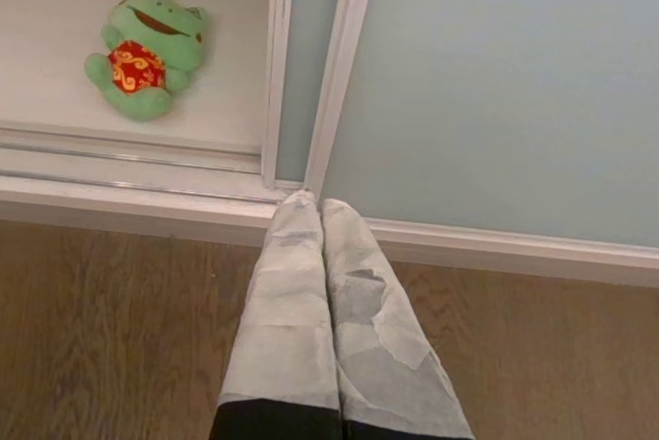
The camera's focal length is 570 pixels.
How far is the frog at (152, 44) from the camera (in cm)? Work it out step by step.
Physical size ≈ 16.2 cm
Edge pixels: (118, 111), (174, 1)
Size in pixels = √((174 − 118)² + (111 − 1)²) = 123 px
Distance from the camera = focal length × physical size / size in pixels = 570 × 16.2 / 123 = 75.1 cm
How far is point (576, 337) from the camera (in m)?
0.732
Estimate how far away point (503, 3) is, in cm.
40.2
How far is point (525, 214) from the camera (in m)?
0.644
